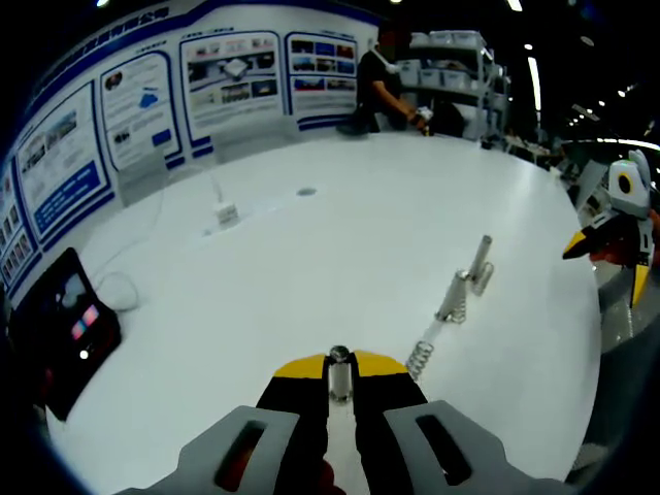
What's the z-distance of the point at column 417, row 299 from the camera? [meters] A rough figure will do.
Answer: 0.21 meters.
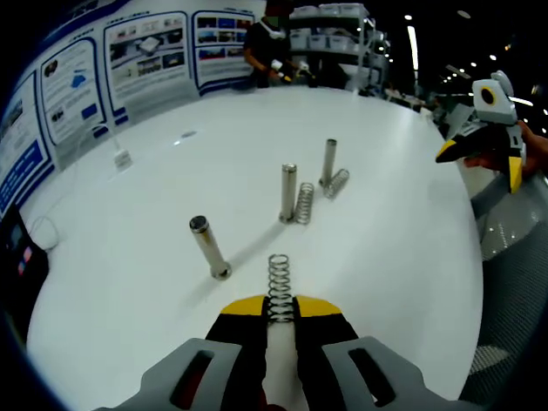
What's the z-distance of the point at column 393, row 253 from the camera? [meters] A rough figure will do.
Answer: 0.14 meters.
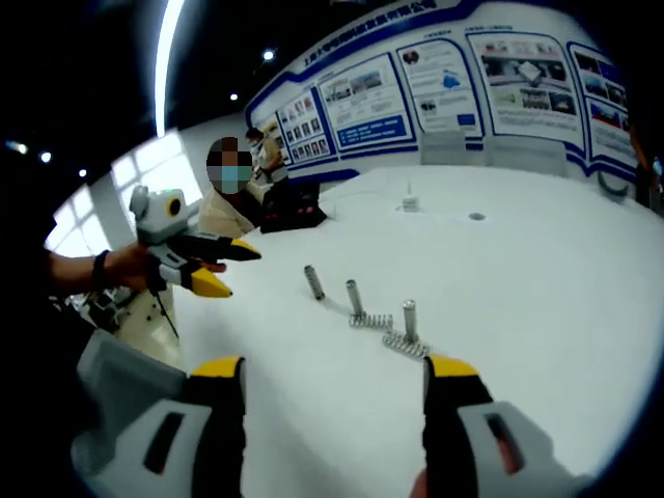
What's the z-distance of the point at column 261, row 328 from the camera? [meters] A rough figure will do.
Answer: 0.30 meters.
